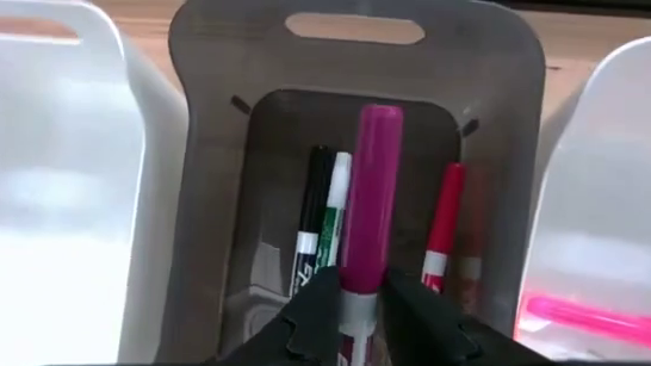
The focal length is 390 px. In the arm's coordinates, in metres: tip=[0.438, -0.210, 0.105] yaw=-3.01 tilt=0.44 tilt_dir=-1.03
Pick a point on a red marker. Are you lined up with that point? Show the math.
Red marker: pixel (442, 227)
Spot straight below the gripper: (363, 279)
Error right in the picture ~ 0.032 m
Error up in the picture ~ 0.016 m
Picture right, in the arm's axes = (cos(yaw), sin(yaw)) = (cos(-3.01), sin(-3.01)) = (-0.991, -0.131)
Picture up, in the arm's axes = (-sin(yaw), cos(yaw)) = (0.131, -0.991)
Move = error right * picture right + error up * picture up = 0.032 * (-0.991, -0.131) + 0.016 * (0.131, -0.991) = (-0.030, -0.020) m
Target = tip + move = (0.438, -0.210) + (-0.030, -0.020) = (0.408, -0.230) m
Length of the move = sqrt((-0.030)**2 + (-0.020)**2) = 0.036 m
Lined up (within 0.02 m)? 0.036 >= 0.02, so no
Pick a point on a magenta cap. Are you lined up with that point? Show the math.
Magenta cap: pixel (373, 179)
Spot straight below the gripper: (363, 279)
Error right in the picture ~ 0.005 m
Error up in the picture ~ 0.027 m
Picture right, in the arm's axes = (cos(yaw), sin(yaw)) = (cos(-3.01), sin(-3.01)) = (-0.991, -0.131)
Picture up, in the arm's axes = (-sin(yaw), cos(yaw)) = (0.131, -0.991)
Move = error right * picture right + error up * picture up = 0.005 * (-0.991, -0.131) + 0.027 * (0.131, -0.991) = (-0.001, -0.027) m
Target = tip + move = (0.438, -0.210) + (-0.001, -0.027) = (0.437, -0.237) m
Length of the move = sqrt((-0.001)**2 + (-0.027)**2) = 0.027 m
Lined up (within 0.02 m)? 0.027 >= 0.02, so no
